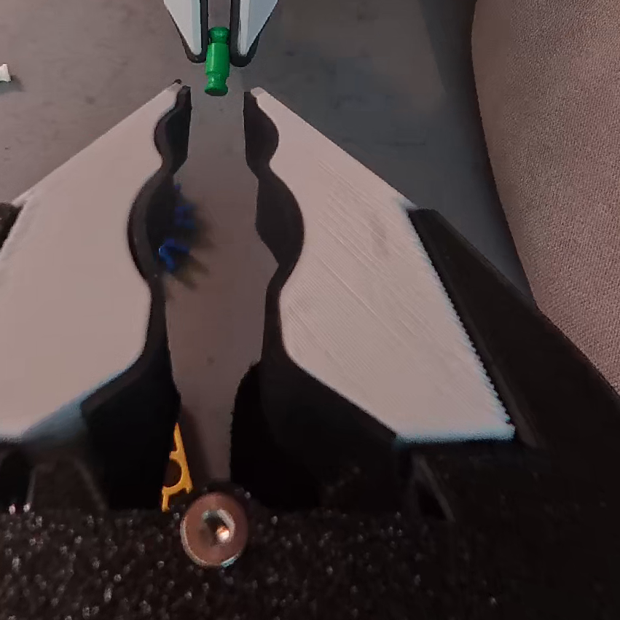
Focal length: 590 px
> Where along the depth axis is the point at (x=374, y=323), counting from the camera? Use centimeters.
It's 8.2 centimeters away.
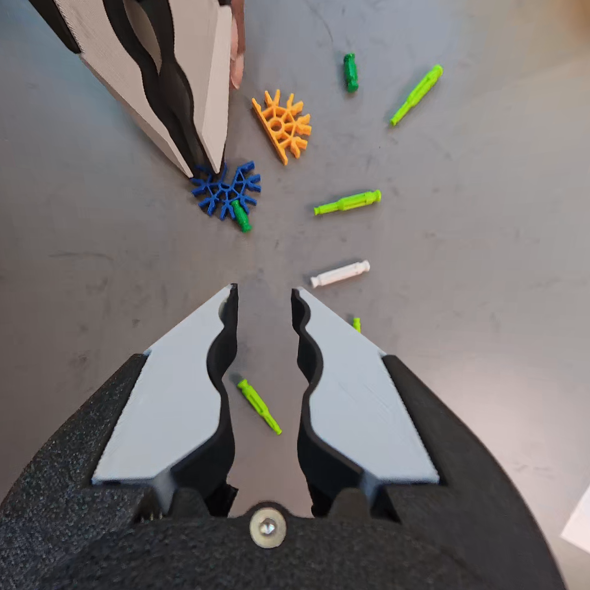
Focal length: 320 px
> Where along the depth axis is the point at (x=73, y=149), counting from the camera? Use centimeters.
It's 17.6 centimeters away.
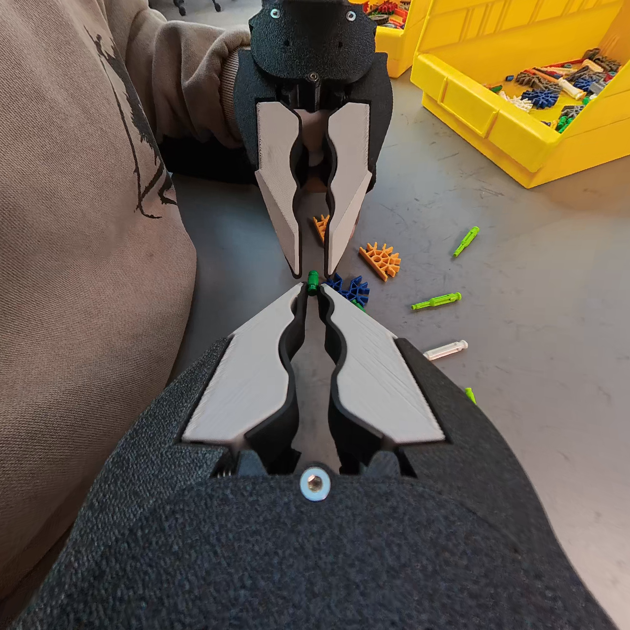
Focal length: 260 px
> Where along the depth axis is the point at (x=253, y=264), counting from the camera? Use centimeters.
It's 23.1 centimeters away.
